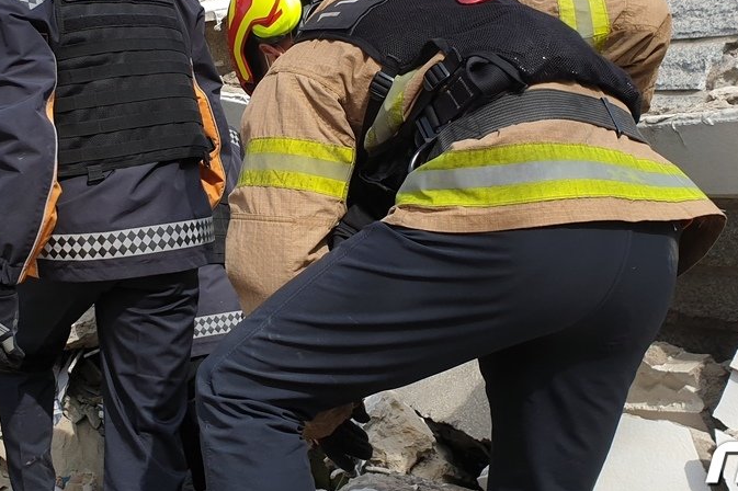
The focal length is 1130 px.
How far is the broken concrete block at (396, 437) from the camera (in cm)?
335.9
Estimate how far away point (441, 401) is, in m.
3.420
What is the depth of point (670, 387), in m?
3.014
